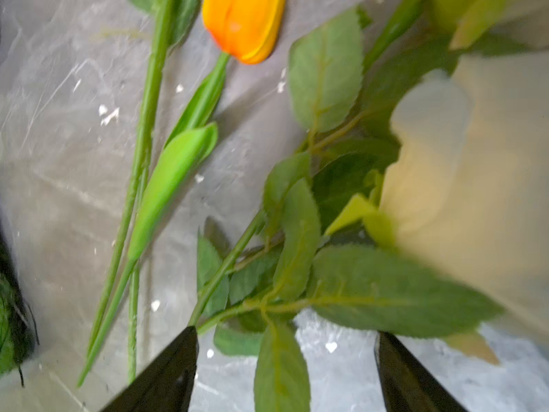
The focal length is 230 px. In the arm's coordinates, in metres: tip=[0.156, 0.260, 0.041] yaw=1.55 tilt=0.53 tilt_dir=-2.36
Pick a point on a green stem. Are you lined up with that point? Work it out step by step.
Green stem: at (235, 256)
Where the gripper would land: (311, 295)
Error right in the image ~ -0.041 m
Error up in the image ~ 0.020 m
Image right, in the arm's axes = (cos(yaw), sin(yaw)) = (cos(1.55), sin(1.55)) = (0.021, 1.000)
Image up, in the arm's axes = (-sin(yaw), cos(yaw)) = (-1.000, 0.021)
Move = error right * image right + error up * image up = -0.041 * (0.021, 1.000) + 0.020 * (-1.000, 0.021) = (-0.021, -0.041) m
New position = tip + move = (0.156, 0.260) + (-0.021, -0.041) = (0.135, 0.219) m
Length of the move = sqrt((-0.021)**2 + (-0.041)**2) = 0.046 m
Lined up (within 0.02 m)? 0.046 >= 0.02, so no
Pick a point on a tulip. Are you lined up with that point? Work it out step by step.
Tulip: at (242, 23)
Where the gripper would land: (311, 295)
Error right in the image ~ -0.028 m
Error up in the image ~ 0.127 m
Image right, in the arm's axes = (cos(yaw), sin(yaw)) = (cos(1.55), sin(1.55)) = (0.021, 1.000)
Image up, in the arm's axes = (-sin(yaw), cos(yaw)) = (-1.000, 0.021)
Move = error right * image right + error up * image up = -0.028 * (0.021, 1.000) + 0.127 * (-1.000, 0.021) = (-0.128, -0.025) m
New position = tip + move = (0.156, 0.260) + (-0.128, -0.025) = (0.028, 0.235) m
Length of the move = sqrt((-0.128)**2 + (-0.025)**2) = 0.130 m
Lined up (within 0.02 m)? 0.130 >= 0.02, so no
